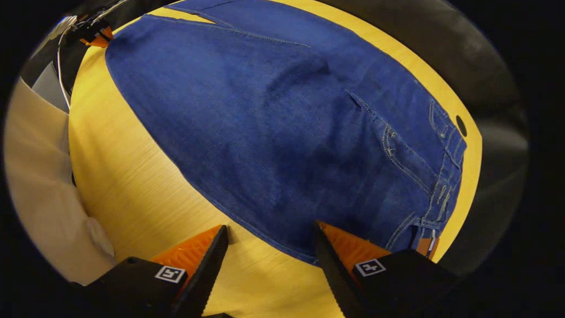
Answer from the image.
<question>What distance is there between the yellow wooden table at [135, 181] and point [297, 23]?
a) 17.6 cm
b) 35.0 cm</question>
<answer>b</answer>
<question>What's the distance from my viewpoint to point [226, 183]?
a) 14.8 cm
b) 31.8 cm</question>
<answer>a</answer>
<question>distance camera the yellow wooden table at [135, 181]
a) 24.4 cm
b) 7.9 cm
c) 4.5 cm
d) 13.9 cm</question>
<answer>d</answer>
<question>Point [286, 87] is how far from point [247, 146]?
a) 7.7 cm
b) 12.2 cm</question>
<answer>a</answer>
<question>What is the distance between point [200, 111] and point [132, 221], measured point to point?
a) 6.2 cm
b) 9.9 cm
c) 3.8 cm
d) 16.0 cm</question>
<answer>d</answer>
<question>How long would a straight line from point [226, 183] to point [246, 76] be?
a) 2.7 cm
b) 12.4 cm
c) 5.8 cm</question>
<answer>b</answer>
